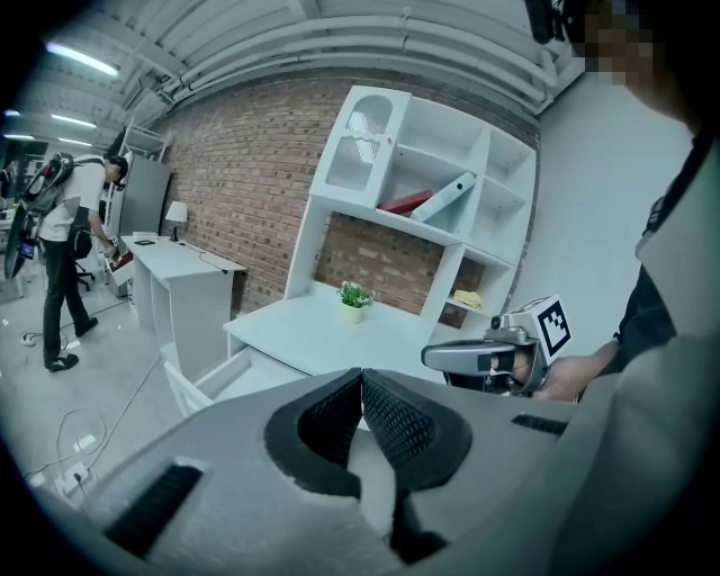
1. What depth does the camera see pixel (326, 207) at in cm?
88.8 cm
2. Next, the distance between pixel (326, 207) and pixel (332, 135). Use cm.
37.0 cm
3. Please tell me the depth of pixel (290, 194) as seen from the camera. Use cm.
101.0 cm
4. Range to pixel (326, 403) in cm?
6.7 cm
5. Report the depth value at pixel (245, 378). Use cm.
49.9 cm
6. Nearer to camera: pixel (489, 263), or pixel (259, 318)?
Pixel (259, 318)
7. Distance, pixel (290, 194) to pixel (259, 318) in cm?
86.4 cm
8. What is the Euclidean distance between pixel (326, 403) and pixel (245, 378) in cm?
64.9 cm
